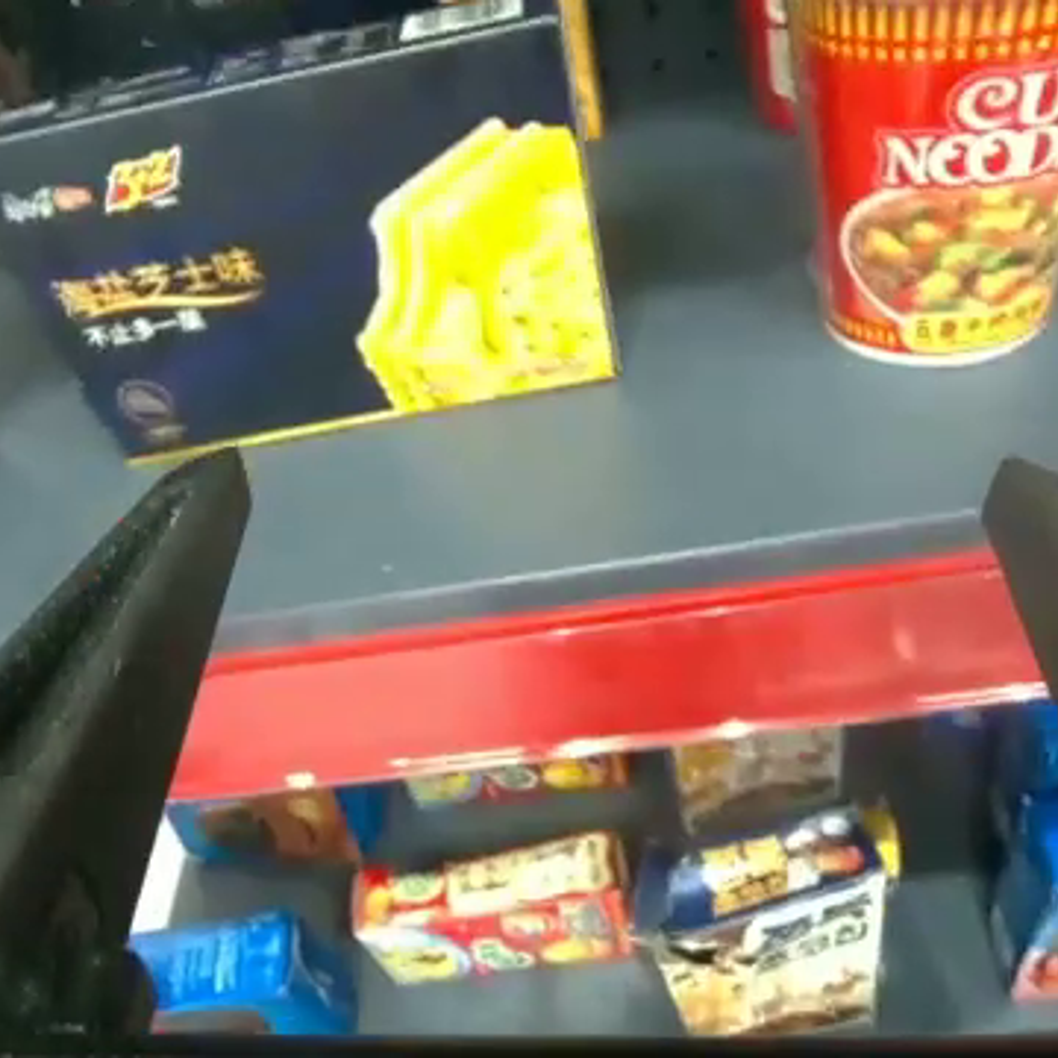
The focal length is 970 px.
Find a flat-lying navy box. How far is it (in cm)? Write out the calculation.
Location: (289, 221)
Edge pixels: (23, 284), (584, 180)
Apparent size = sqrt((584 - 23)**2 + (284 - 180)**2) = 571 px
True size ~ 14.9 cm
Depth = focal length * true size / apparent size = 970 * 14.9 / 571 = 25.3 cm
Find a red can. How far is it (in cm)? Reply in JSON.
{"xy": [962, 89], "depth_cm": 20.7}
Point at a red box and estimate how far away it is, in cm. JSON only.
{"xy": [518, 909], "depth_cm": 52.0}
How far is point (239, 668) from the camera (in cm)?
24.0
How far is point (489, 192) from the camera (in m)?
0.241
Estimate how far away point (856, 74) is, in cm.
21.5
